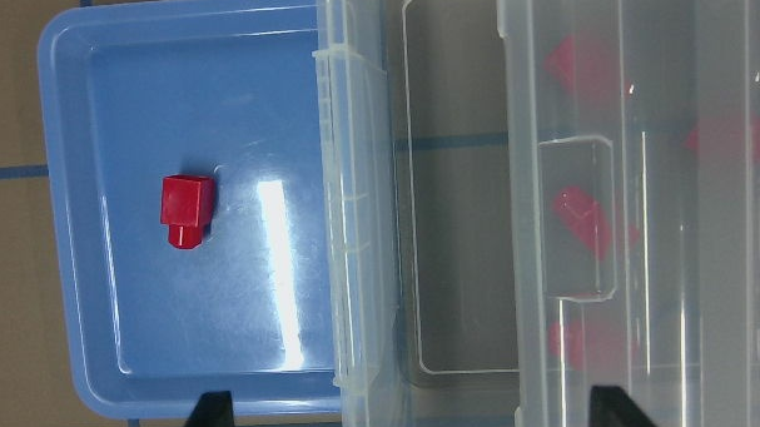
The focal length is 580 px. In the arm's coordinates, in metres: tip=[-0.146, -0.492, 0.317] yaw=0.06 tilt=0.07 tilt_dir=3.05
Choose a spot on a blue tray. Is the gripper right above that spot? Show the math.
Blue tray: at (199, 87)
Where the gripper would land: (404, 225)
Error right in the picture: about -0.168 m
Error up in the picture: about 0.115 m
Picture right, in the arm's axes = (cos(yaw), sin(yaw)) = (cos(0.06), sin(0.06)) = (0.998, 0.060)
Picture up, in the arm's axes = (-sin(yaw), cos(yaw)) = (-0.060, 0.998)
Move = error right * picture right + error up * picture up = -0.168 * (0.998, 0.060) + 0.115 * (-0.060, 0.998) = (-0.175, 0.105) m
Target = tip + move = (-0.146, -0.492) + (-0.175, 0.105) = (-0.321, -0.387) m
Length of the move = sqrt((-0.175)^2 + 0.105^2) = 0.204 m
Lined up (within 0.02 m)? 0.204 >= 0.02, so no
